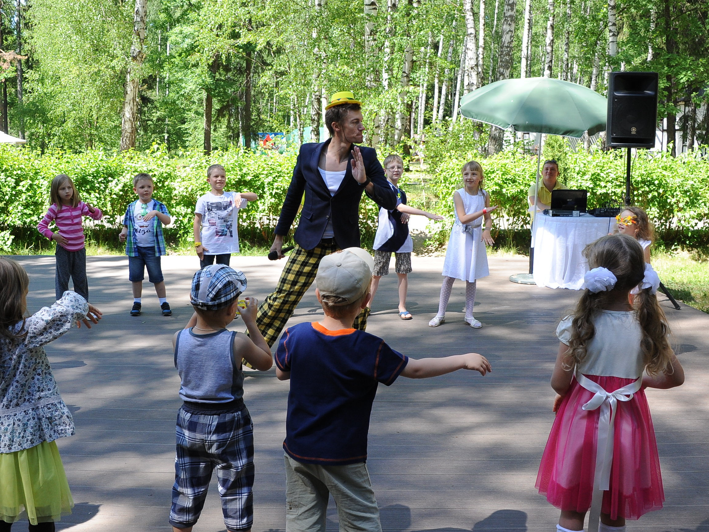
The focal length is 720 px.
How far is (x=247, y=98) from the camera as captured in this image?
1360 inches

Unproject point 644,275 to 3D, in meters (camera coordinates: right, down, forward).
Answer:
(1.19, 0.04, 3.01)

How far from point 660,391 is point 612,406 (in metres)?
3.22

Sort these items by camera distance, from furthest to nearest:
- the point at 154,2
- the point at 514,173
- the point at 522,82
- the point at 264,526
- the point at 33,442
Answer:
the point at 154,2, the point at 514,173, the point at 522,82, the point at 264,526, the point at 33,442

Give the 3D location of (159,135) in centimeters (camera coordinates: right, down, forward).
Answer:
(-1039, -698, 3756)

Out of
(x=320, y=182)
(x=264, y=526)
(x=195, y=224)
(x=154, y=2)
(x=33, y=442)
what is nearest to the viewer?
(x=33, y=442)

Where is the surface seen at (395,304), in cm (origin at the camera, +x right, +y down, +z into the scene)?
(47, 45, 835)

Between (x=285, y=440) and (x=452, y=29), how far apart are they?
27944 millimetres

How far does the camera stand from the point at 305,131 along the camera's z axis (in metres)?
32.1

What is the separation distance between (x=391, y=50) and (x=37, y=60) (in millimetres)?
28779

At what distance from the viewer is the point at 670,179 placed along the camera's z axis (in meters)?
11.9

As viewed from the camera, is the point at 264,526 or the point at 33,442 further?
the point at 264,526

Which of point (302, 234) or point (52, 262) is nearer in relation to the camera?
point (302, 234)

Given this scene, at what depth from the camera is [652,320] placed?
2767 mm

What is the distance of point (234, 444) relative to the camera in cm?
279

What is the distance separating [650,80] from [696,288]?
278cm

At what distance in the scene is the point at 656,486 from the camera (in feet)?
9.20

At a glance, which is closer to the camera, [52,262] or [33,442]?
[33,442]

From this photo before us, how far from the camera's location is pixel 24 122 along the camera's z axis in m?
38.0

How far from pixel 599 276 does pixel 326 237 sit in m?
2.34

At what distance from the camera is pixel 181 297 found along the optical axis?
8.67m

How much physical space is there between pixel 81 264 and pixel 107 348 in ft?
3.75

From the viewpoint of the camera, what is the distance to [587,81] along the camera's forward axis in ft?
148
